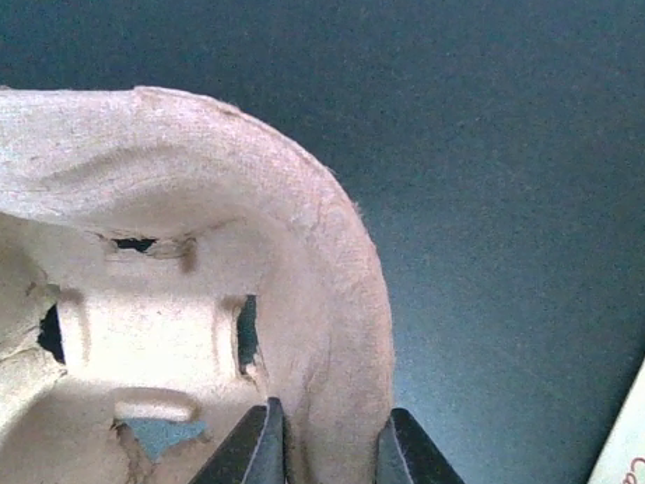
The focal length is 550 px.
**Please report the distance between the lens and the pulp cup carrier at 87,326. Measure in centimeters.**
roughly 13.4 centimeters

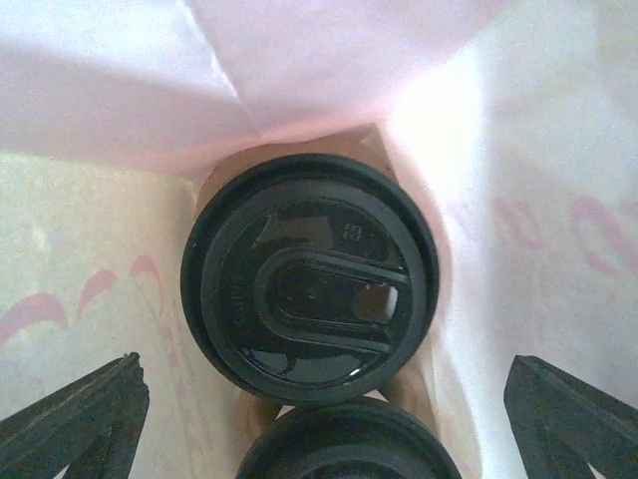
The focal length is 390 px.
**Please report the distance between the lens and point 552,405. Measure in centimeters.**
roughly 7.5 centimeters

